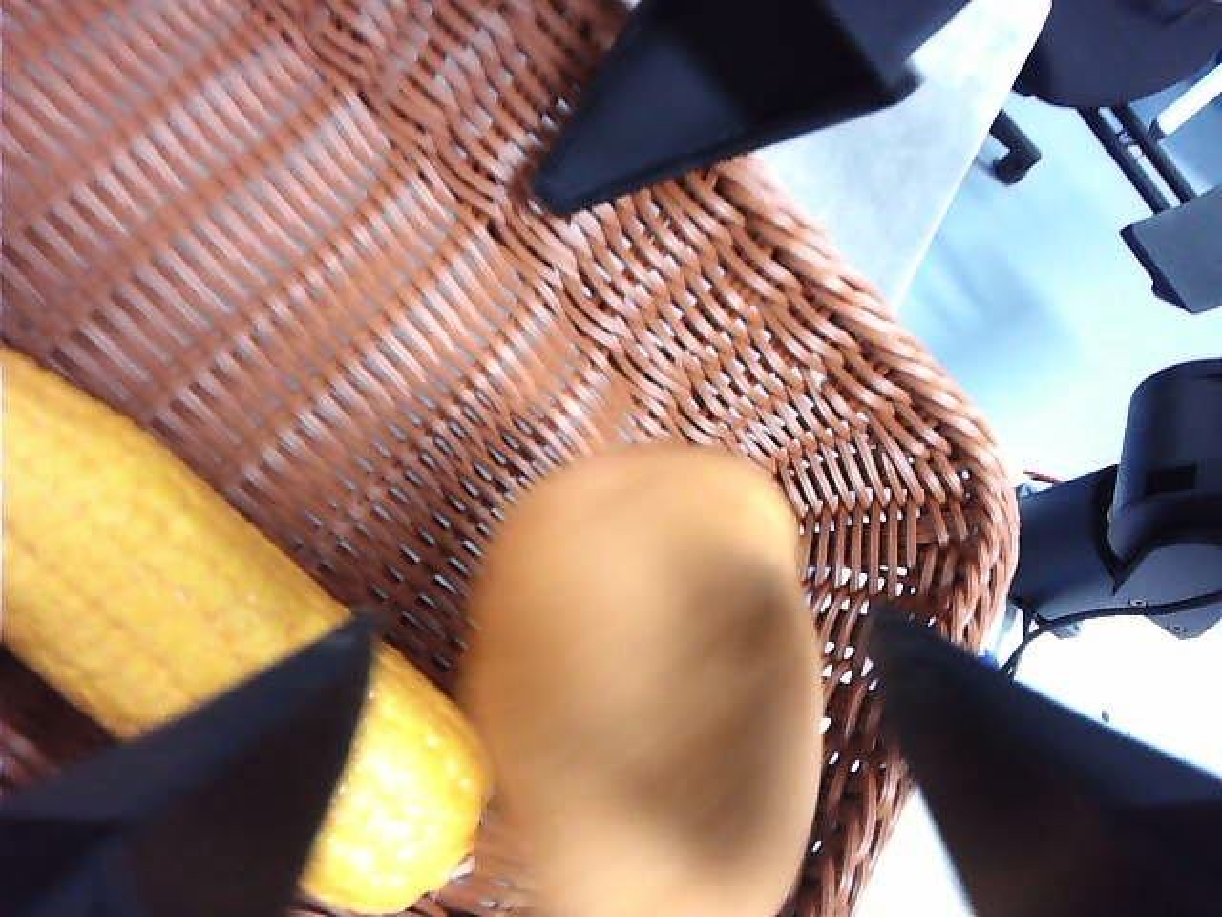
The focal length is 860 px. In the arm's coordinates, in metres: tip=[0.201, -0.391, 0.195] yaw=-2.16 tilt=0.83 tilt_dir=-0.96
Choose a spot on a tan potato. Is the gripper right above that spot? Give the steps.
Tan potato: pixel (650, 686)
Where the gripper would land: (532, 683)
Offset right in the picture ≈ 0.019 m
Offset up in the picture ≈ -0.002 m
Picture right, in the arm's axes = (cos(yaw), sin(yaw)) = (cos(-2.16), sin(-2.16)) = (-0.556, -0.831)
Picture up, in the arm's axes = (-sin(yaw), cos(yaw)) = (0.831, -0.556)
Move = offset right × picture right + offset up × picture up = 0.019 × (-0.556, -0.831) + (-0.002) × (0.831, -0.556) = (-0.012, -0.015) m
Target = tip + move = (0.201, -0.391) + (-0.012, -0.015) = (0.189, -0.406) m
Length of the move = √((-0.012)² + (-0.015)²) = 0.019 m
Lined up (within 0.02 m)? 0.019 < 0.02, so yes
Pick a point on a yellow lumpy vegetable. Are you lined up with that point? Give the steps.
Yellow lumpy vegetable: pixel (170, 593)
Where the gripper would land: (532, 683)
Offset right in the picture ≈ -0.070 m
Offset up in the picture ≈ 0.017 m
Picture right, in the arm's axes = (cos(yaw), sin(yaw)) = (cos(-2.16), sin(-2.16)) = (-0.556, -0.831)
Picture up, in the arm's axes = (-sin(yaw), cos(yaw)) = (0.831, -0.556)
Move = offset right × picture right + offset up × picture up = -0.070 × (-0.556, -0.831) + 0.017 × (0.831, -0.556) = (0.053, 0.049) m
Target = tip + move = (0.201, -0.391) + (0.053, 0.049) = (0.254, -0.342) m
Length of the move = √(0.053² + 0.049²) = 0.072 m
Lined up (within 0.02 m)? 0.072 ≥ 0.02, so no
